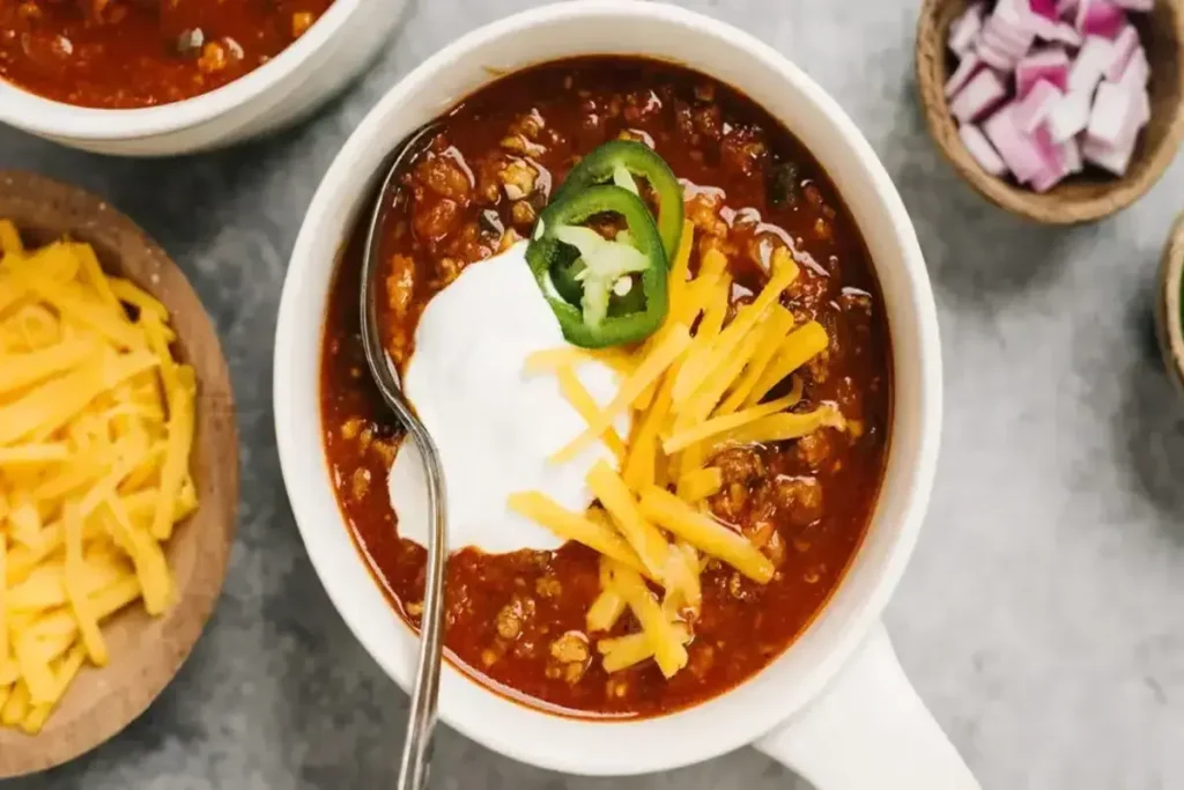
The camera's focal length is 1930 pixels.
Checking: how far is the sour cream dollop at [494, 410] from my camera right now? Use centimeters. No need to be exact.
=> 33 centimetres
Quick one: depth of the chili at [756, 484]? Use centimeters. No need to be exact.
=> 34 centimetres
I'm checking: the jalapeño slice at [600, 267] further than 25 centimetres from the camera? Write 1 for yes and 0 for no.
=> 1
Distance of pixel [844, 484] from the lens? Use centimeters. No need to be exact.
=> 34 centimetres
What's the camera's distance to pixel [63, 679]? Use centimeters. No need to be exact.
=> 36 centimetres
